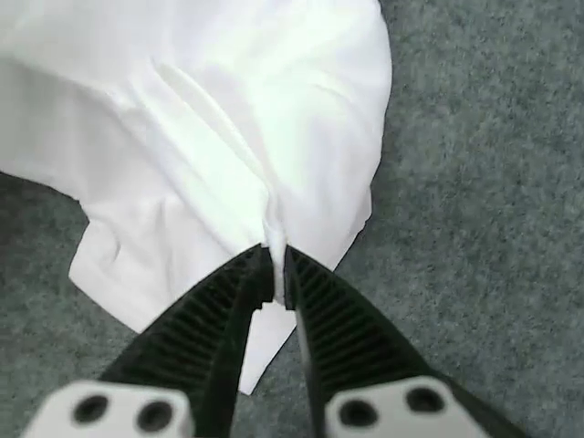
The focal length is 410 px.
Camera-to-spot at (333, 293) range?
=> Its depth is about 109 millimeters.
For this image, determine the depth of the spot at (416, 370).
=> Roughly 84 millimeters.
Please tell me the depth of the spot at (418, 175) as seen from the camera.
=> I'd estimate 230 millimeters.
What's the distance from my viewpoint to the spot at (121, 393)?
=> Roughly 76 millimeters from the viewpoint.
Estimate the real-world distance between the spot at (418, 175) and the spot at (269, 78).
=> The distance is about 97 millimeters.
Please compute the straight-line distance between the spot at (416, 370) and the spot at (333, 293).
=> Approximately 30 millimeters.
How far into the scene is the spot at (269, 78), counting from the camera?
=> The depth is 202 millimeters.
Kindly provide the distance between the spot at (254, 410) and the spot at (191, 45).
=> About 191 millimeters.
